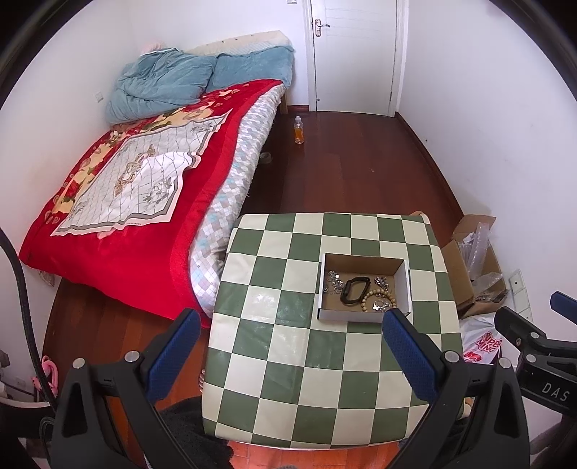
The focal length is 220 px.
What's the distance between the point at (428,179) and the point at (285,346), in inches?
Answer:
57.6 in.
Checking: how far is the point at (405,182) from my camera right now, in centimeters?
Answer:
126.4 cm.
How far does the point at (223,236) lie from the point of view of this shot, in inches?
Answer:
22.9 in.
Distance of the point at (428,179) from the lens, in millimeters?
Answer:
1278 mm.
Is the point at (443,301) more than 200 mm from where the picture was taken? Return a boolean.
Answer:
True
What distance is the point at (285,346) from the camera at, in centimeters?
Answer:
39.6 cm.
